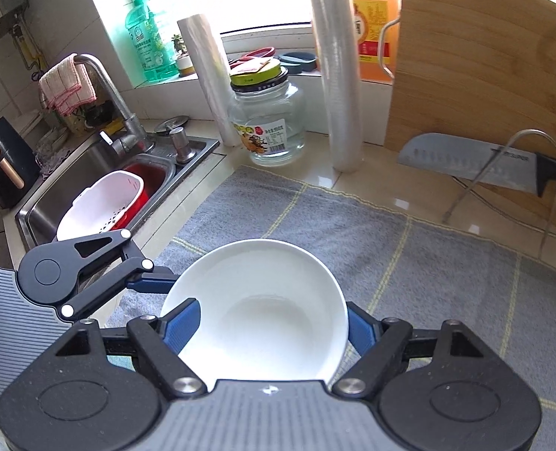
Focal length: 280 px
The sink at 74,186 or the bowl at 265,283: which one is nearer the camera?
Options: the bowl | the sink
the bowl

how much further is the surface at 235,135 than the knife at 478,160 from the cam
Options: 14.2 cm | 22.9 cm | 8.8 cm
22.9 cm

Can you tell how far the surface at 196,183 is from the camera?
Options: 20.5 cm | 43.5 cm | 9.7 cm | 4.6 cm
43.5 cm

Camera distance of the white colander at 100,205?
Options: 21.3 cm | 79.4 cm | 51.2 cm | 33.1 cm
51.2 cm

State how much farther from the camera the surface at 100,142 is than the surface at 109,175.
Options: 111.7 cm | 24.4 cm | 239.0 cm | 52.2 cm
24.4 cm

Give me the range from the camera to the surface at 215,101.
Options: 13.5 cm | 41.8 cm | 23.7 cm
41.8 cm

